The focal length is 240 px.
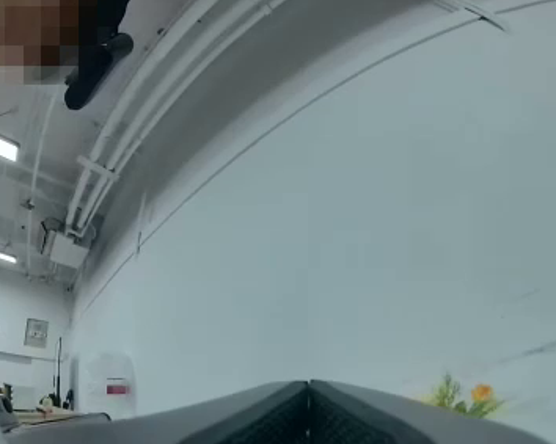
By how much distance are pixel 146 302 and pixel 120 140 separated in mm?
1160

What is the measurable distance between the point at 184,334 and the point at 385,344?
0.849 m

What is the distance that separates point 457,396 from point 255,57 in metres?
2.205

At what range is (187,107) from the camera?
2.174 meters

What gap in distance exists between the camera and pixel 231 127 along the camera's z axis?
146.6 cm

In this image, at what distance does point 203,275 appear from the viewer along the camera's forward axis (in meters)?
0.989

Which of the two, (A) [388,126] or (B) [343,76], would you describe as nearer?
(A) [388,126]

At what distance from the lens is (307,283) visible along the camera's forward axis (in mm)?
637

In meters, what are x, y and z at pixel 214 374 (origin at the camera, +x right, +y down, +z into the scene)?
(-0.244, 0.534, 0.737)

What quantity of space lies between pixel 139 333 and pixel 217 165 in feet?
3.572

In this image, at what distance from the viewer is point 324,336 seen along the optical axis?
538 millimetres

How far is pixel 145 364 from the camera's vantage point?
1.098 m

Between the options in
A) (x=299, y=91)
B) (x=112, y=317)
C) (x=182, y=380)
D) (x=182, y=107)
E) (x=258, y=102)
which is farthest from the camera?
(x=182, y=107)

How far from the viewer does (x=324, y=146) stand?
0.805 m

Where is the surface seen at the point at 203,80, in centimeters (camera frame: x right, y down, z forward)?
(-69.3, -129.6, 205.7)

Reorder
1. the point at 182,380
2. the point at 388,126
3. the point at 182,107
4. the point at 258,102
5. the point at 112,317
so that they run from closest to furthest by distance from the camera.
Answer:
the point at 388,126
the point at 182,380
the point at 258,102
the point at 112,317
the point at 182,107

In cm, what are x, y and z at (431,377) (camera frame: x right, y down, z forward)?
(29.9, 30.0, 34.3)

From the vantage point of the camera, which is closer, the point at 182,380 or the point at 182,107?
the point at 182,380

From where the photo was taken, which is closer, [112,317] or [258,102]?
[258,102]

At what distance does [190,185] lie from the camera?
140.9 centimetres

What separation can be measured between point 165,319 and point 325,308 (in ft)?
2.972

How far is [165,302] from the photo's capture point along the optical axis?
1.143 metres

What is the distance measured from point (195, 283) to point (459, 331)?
3.215ft
